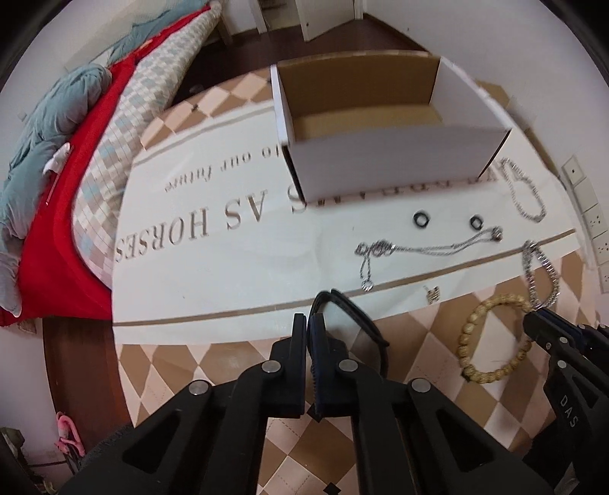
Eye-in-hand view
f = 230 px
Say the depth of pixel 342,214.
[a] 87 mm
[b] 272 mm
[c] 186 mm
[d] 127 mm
[c] 186 mm
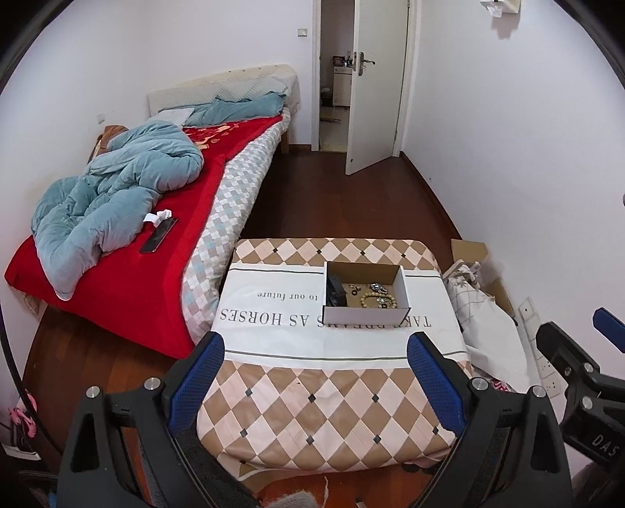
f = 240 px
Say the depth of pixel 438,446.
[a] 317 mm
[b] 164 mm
[a] 317 mm
